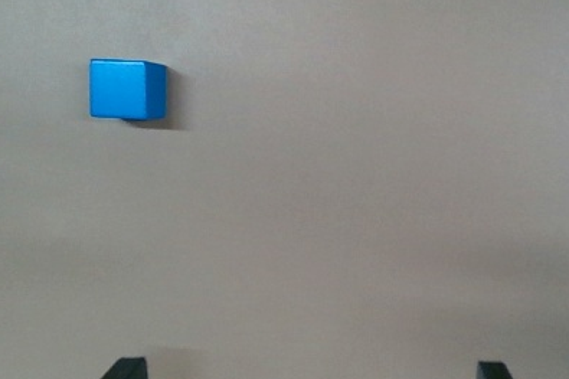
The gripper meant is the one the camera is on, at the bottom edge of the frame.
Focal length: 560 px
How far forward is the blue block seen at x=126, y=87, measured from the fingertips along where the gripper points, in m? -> 0.331 m.
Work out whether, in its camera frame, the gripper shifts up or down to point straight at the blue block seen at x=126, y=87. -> Up.
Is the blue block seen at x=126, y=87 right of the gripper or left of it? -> Left.
